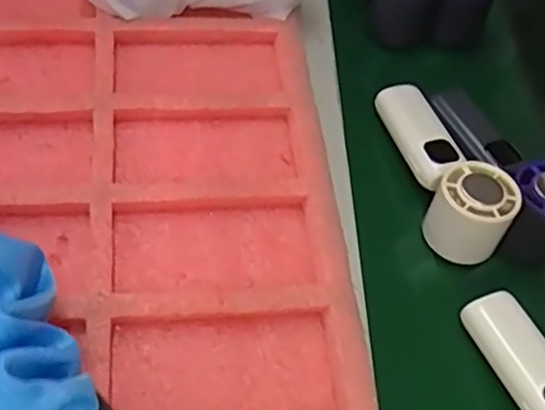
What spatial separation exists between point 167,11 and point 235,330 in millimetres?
281

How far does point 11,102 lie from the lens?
465 millimetres

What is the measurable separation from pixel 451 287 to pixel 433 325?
33mm

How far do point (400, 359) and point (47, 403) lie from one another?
32.8cm

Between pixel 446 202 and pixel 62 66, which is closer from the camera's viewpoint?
pixel 446 202

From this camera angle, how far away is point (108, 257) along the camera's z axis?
41.1 cm

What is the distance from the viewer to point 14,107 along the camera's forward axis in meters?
0.461

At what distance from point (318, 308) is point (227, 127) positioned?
0.162 metres

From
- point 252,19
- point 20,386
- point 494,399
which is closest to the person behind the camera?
point 20,386

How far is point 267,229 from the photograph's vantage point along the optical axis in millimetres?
461

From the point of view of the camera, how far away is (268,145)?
1.631 feet

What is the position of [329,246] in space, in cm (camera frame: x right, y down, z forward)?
(3.9, 2.9, 45.4)

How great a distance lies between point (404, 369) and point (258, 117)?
0.758 feet

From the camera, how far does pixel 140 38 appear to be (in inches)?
20.76

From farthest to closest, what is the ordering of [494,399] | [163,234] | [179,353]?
[494,399] > [163,234] > [179,353]

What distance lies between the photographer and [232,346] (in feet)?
1.367

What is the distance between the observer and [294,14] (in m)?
0.570

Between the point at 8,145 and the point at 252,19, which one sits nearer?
the point at 8,145

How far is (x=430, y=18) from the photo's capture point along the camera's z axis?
0.588 meters

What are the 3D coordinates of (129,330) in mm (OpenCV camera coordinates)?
(-93, 81, 406)

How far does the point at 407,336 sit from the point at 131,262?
0.231m

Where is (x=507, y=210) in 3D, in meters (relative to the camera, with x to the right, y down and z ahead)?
(0.162, 0.003, 0.460)

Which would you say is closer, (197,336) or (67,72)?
(197,336)
